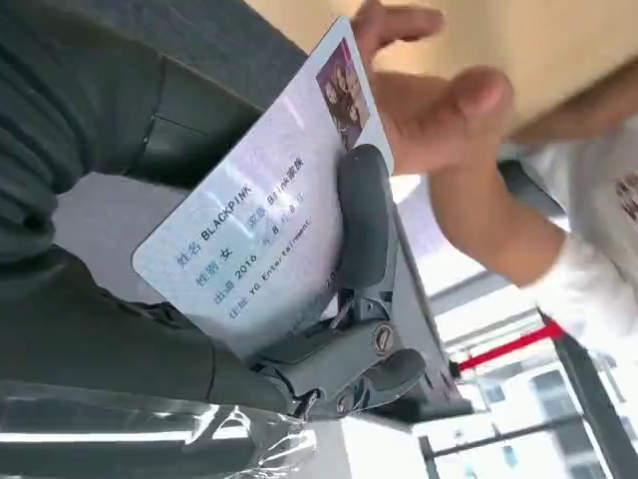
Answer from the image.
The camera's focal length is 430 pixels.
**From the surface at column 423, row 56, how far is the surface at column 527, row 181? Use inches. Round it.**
20 inches.

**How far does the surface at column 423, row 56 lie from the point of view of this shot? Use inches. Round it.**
17 inches.

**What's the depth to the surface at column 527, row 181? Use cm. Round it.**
83 centimeters.

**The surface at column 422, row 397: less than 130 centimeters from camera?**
Yes.

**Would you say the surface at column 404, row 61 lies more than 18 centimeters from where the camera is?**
Yes.

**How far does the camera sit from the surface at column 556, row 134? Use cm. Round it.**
58 centimeters.

